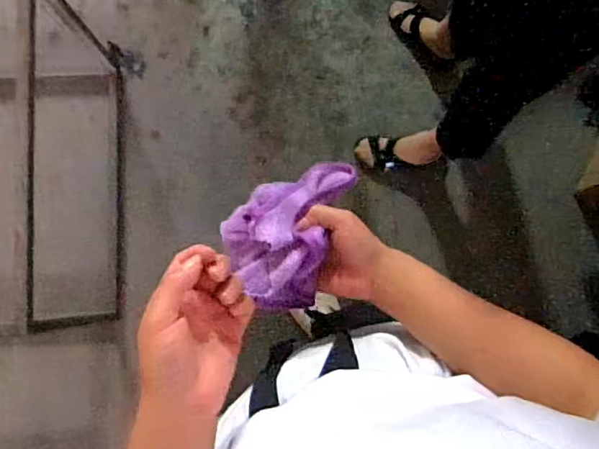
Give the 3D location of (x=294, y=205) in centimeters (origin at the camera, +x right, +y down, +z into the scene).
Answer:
(-0.5, -1.9, 53.5)

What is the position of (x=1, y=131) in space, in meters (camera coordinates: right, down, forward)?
(-0.515, -0.161, 0.927)

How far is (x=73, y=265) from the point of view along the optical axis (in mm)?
1339

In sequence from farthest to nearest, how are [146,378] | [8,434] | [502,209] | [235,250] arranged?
[8,434], [502,209], [235,250], [146,378]

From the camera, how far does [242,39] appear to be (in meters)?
1.408

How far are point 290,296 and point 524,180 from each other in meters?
0.777

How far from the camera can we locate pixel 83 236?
134.8 cm

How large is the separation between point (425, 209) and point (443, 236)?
0.079 meters

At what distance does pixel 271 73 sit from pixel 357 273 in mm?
1003

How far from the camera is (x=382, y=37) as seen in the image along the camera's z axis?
4.500ft

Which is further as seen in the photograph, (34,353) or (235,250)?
(34,353)

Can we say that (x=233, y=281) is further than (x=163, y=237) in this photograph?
No

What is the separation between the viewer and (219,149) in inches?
56.28

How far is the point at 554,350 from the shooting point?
1.366 feet

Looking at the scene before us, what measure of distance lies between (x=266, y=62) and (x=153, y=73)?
29.8cm

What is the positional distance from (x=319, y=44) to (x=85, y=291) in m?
0.871

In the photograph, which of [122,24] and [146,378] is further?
[122,24]

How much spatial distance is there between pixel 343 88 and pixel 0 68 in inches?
31.05

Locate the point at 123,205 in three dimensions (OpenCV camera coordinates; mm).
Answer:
(-454, -49, 1382)

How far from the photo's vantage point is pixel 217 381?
1.272 feet

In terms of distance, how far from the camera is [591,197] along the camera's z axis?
1056 millimetres

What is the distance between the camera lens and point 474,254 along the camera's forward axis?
1.275m

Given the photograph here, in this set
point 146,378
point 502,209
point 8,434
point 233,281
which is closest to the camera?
point 146,378
